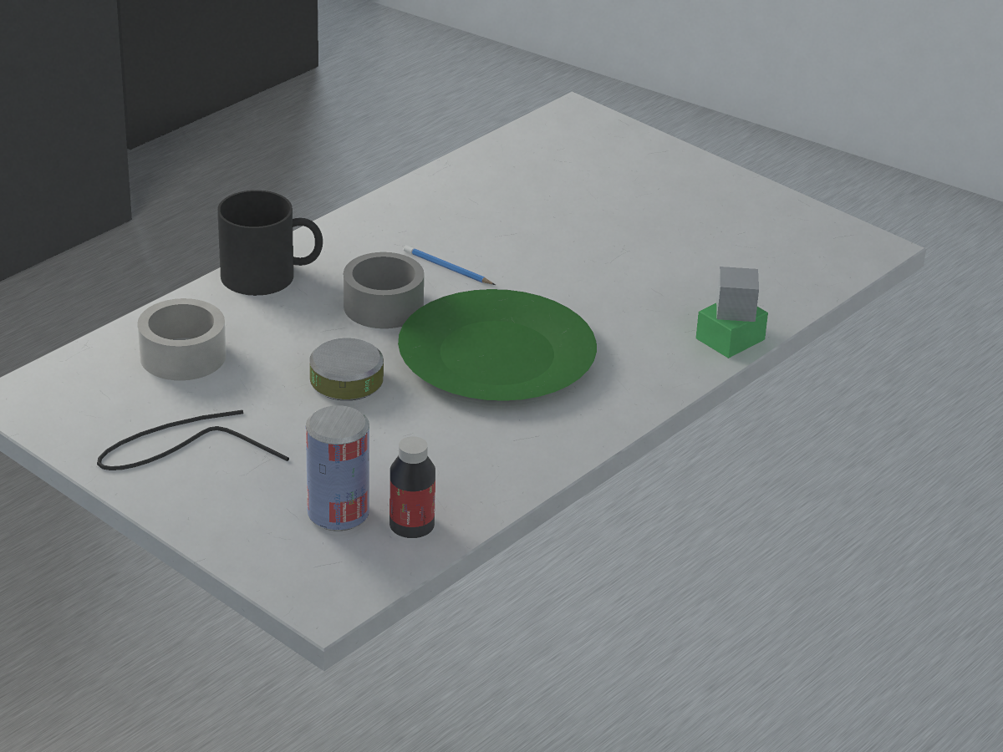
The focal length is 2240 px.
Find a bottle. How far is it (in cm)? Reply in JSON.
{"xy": [412, 490], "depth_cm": 232.6}
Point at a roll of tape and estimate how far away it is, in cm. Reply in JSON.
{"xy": [181, 353], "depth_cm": 256.3}
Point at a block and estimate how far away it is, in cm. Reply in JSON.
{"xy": [737, 294], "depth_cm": 263.2}
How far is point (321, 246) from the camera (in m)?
2.747
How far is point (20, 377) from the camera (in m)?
2.579
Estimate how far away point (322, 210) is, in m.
4.729
